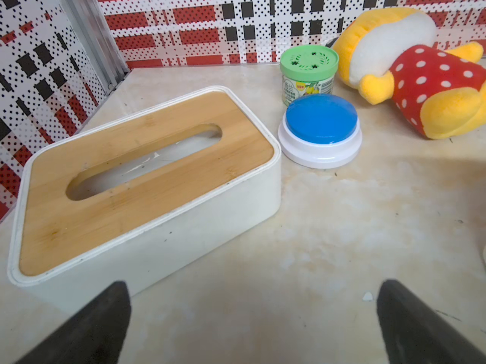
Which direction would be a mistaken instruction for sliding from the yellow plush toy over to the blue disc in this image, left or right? right
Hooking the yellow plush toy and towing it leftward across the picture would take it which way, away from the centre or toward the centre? toward the centre
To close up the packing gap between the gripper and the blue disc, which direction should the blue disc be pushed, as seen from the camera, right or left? left
